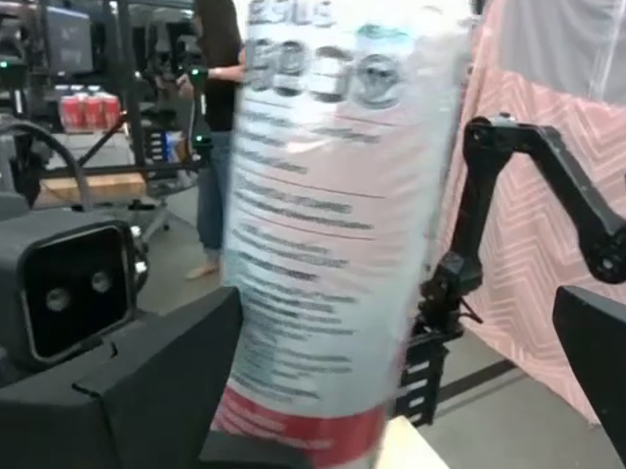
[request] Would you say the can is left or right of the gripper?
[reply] left
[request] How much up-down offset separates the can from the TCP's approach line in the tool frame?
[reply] 0.024 metres up
